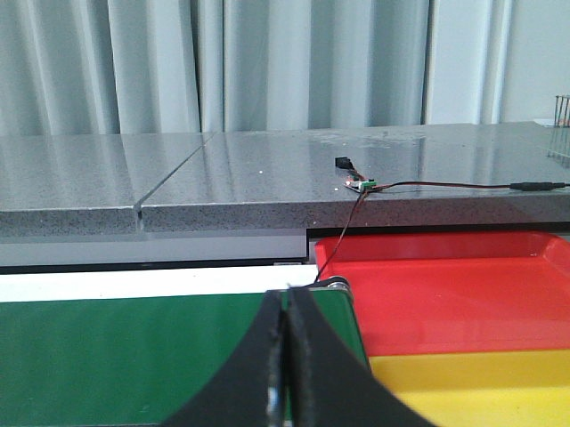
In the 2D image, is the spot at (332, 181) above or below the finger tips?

above

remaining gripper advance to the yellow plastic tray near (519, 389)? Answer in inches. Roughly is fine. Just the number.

8

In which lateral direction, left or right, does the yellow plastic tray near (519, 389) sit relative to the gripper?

right

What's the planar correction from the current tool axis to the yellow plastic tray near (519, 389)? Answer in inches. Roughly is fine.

8 right, 8 down

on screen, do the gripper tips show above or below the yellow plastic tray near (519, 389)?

above

